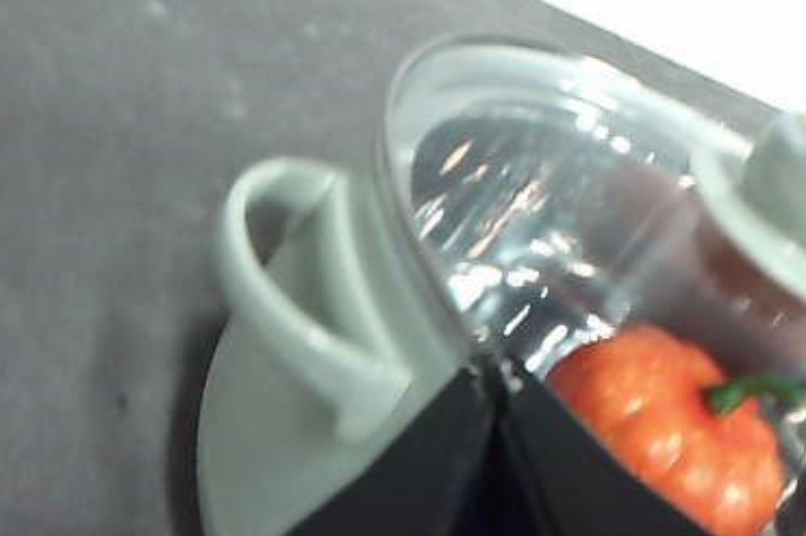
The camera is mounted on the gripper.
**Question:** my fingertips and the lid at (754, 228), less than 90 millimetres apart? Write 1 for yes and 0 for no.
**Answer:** 0

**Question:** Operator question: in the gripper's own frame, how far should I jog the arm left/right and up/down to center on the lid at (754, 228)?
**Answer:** 71 millimetres to the right, then 33 millimetres down

